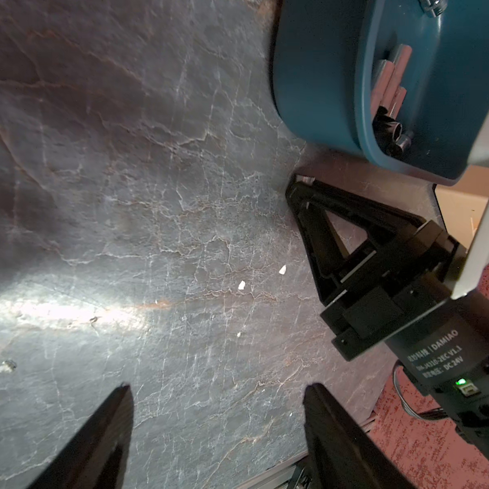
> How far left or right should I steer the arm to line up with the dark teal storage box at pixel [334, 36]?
5.2 centimeters right
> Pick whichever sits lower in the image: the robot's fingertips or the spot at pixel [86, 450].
the spot at pixel [86, 450]
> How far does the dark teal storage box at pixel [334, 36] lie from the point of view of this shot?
about 12.3 centimeters
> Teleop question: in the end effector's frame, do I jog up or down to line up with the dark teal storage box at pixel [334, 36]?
up
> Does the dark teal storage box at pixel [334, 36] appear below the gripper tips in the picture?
no
